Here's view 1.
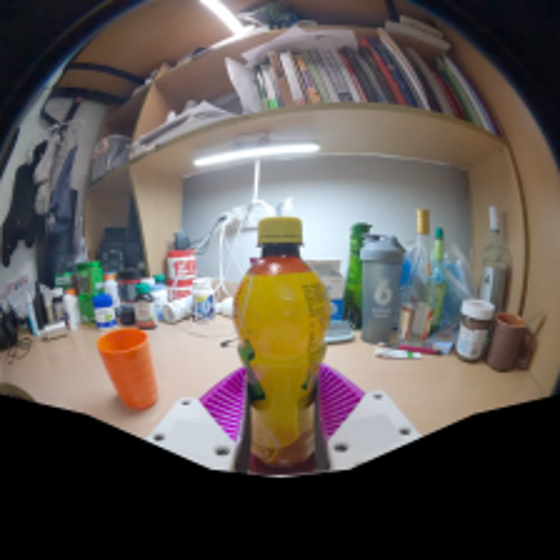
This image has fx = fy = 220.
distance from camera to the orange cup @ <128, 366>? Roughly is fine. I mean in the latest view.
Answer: 0.19 m.
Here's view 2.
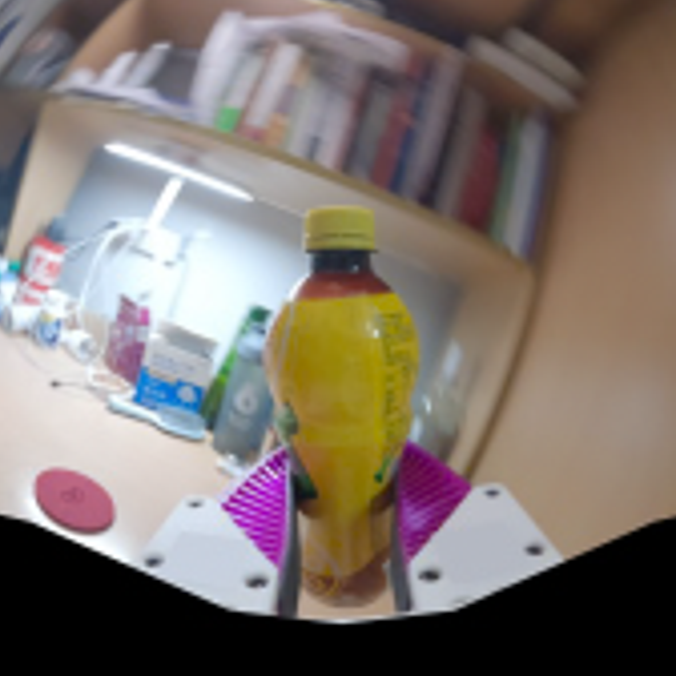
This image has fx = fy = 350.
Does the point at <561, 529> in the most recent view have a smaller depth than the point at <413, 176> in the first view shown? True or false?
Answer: True.
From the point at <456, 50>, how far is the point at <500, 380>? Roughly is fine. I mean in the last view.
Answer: 0.58 m.
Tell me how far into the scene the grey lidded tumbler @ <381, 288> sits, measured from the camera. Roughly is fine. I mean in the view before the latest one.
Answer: 0.39 m.
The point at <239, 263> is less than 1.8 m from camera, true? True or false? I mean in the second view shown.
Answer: True.
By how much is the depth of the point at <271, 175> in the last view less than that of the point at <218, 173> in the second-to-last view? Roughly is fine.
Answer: 0.25 m.
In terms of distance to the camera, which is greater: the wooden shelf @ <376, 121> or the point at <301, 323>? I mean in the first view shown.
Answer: The wooden shelf @ <376, 121>.
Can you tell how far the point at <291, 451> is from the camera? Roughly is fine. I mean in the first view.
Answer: 0.12 m.
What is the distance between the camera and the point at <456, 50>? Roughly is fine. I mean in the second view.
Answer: 0.44 m.
